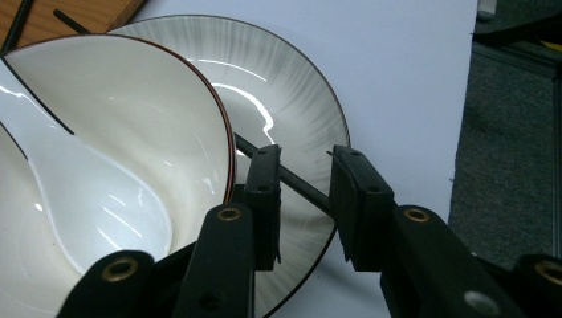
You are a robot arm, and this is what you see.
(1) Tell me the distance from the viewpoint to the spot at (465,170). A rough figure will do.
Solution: 821 millimetres
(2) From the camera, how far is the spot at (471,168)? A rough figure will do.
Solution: 823 millimetres
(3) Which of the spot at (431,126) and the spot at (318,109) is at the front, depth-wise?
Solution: the spot at (318,109)
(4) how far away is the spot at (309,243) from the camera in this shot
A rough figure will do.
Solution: 130 millimetres
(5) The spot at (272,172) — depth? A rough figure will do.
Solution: 84 millimetres
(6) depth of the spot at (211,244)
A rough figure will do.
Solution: 61 millimetres
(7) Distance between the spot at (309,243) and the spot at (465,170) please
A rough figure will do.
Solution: 865 millimetres
